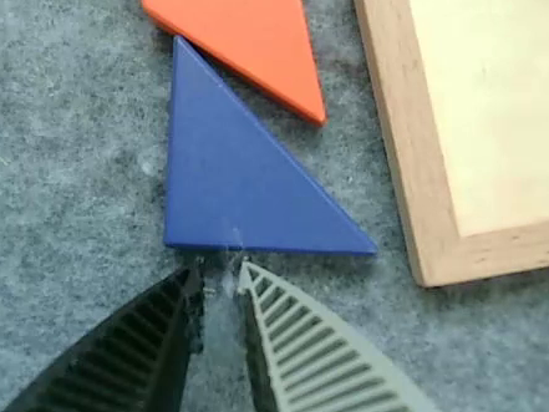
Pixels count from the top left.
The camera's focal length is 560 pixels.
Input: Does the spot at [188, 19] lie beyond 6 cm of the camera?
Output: yep
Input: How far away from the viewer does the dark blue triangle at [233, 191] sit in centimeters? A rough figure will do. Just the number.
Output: 12
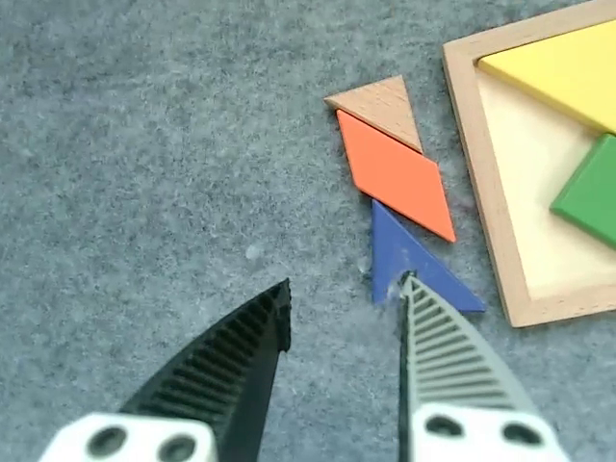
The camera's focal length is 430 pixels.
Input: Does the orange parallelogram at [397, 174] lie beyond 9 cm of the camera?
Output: yep
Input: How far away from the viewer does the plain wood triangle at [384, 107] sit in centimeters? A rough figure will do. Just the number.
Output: 18
